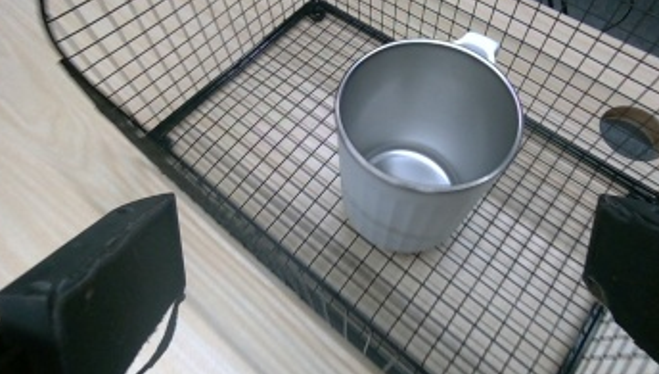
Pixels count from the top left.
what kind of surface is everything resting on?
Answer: a light wood-grain tabletop
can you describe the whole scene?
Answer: a silvery-grey mug with a shiny inside stands upright and empty in a black wire mesh basket. the basket rests on a pale wood-grain surface with a round hole in it. two black gripper fingers poke in from the left and right sides.
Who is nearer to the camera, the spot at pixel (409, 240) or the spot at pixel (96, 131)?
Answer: It looks like the spot at pixel (409, 240) is nearer.
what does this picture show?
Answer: an empty metal mug sits in a black wire basket, with dark gripper fingers at the edges of the view.
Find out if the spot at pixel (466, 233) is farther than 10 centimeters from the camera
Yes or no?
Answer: Yes.
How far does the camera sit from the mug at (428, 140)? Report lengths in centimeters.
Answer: 28.2 centimeters, roughly.
